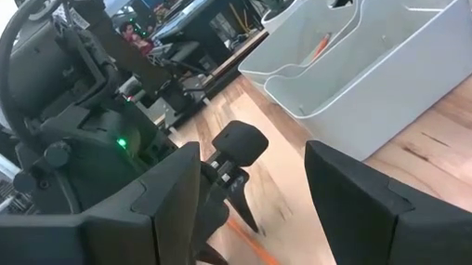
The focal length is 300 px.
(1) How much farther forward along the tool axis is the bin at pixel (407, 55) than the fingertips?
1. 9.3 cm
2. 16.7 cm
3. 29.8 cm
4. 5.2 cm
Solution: 2
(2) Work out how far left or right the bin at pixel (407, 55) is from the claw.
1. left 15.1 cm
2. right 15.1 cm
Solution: 2
